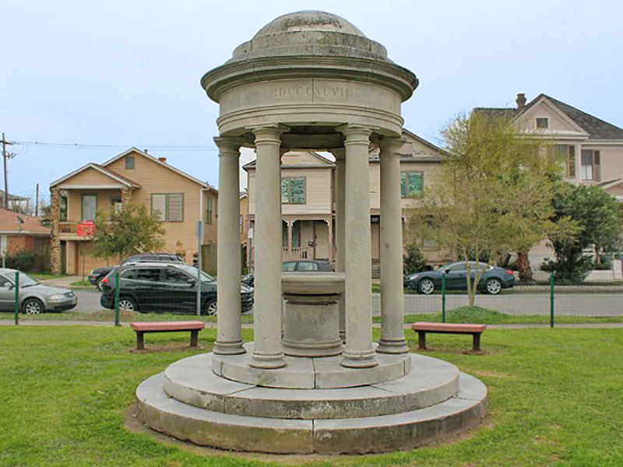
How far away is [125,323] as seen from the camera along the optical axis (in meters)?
17.5

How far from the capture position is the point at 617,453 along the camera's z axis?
21.1ft

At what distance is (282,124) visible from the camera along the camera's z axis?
812 cm

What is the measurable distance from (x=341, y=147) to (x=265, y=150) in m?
2.81

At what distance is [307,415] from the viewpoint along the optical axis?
7.02m

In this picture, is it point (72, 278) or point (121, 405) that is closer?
point (121, 405)

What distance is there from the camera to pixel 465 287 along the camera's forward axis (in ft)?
92.5

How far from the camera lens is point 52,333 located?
1480 centimetres

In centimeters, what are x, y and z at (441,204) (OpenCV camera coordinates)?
(468, -105, 2295)

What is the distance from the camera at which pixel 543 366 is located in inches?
434

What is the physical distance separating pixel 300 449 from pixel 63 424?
9.54ft

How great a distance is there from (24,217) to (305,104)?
1937 inches

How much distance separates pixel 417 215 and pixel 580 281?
7294 millimetres

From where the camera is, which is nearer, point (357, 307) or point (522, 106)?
point (357, 307)

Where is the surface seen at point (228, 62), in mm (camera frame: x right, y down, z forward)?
(-1064, -2194, 8156)

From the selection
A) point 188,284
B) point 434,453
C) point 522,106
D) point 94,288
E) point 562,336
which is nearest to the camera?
point 434,453

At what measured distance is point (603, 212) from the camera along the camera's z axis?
31.2 m

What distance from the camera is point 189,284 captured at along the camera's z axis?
19.8 metres

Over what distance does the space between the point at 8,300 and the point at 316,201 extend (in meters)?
21.8

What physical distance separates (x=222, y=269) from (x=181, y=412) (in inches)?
98.7

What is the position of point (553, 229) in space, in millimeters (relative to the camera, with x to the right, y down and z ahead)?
(9523, -169, 25031)

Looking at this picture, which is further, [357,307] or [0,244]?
[0,244]

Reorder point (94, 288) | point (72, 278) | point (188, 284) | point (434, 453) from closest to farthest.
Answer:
point (434, 453) < point (188, 284) < point (94, 288) < point (72, 278)
